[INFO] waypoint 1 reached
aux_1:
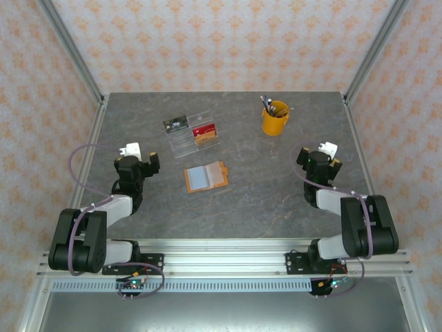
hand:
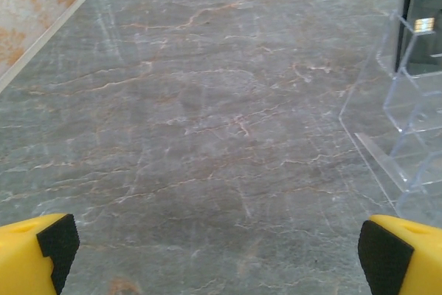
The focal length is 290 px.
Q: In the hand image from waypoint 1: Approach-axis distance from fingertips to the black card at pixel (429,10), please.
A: 10.4 cm.
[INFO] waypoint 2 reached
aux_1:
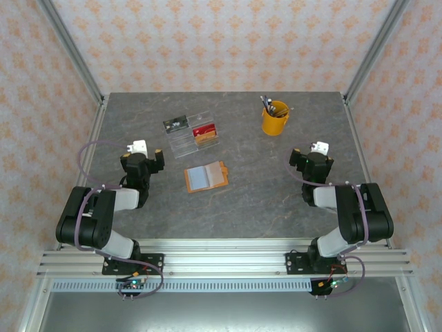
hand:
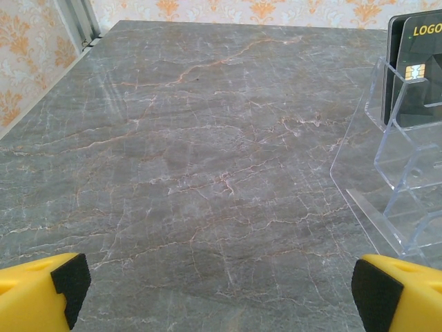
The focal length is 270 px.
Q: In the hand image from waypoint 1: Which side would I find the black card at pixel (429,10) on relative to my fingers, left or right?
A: Right.
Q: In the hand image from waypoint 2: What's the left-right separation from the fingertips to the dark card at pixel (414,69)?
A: Right: 9.9 cm.
